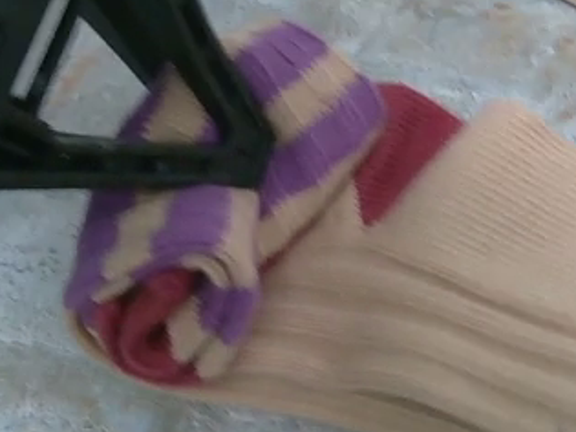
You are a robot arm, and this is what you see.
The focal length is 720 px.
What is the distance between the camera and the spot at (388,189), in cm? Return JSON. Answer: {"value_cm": 17.5}
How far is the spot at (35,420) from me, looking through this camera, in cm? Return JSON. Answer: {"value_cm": 16.4}
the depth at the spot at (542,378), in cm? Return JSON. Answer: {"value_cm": 15.0}
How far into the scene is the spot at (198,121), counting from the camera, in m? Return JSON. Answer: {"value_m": 0.161}
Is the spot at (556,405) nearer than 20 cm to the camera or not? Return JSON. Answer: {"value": true}
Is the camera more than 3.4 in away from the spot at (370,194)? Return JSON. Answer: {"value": true}
